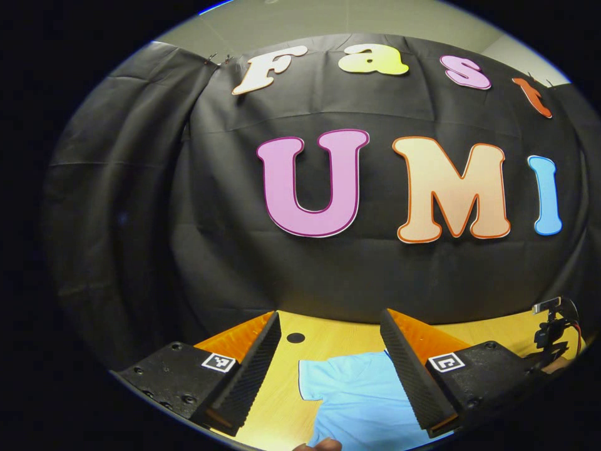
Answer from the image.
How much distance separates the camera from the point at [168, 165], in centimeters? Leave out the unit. 62.9
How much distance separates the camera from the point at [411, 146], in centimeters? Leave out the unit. 40.2
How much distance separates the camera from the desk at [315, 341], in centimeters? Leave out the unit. 46.9
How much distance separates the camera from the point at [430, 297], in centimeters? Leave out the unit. 42.9
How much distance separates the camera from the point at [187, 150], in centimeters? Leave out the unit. 66.4
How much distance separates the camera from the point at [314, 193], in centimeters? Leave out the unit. 50.8
